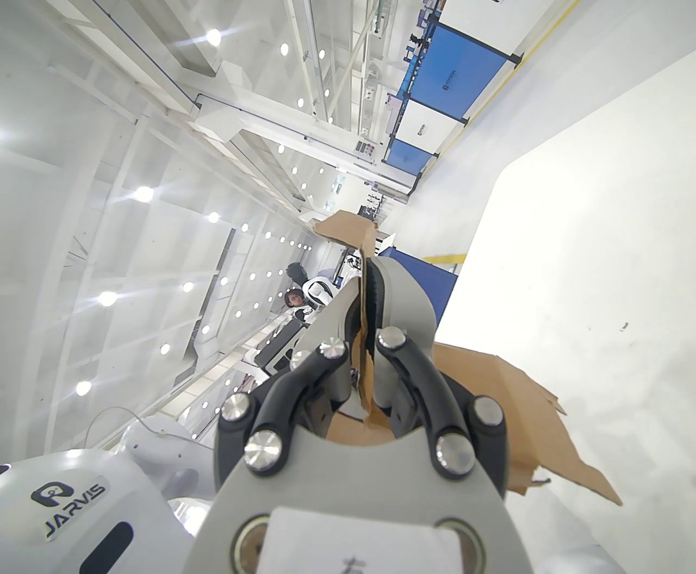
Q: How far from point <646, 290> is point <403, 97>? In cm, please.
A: 478 cm.
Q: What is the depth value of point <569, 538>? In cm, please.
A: 24 cm.
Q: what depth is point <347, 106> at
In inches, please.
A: 242 in.
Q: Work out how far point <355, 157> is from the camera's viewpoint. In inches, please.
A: 184 in.
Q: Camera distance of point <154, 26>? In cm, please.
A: 268 cm.
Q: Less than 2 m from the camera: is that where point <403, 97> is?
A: No.
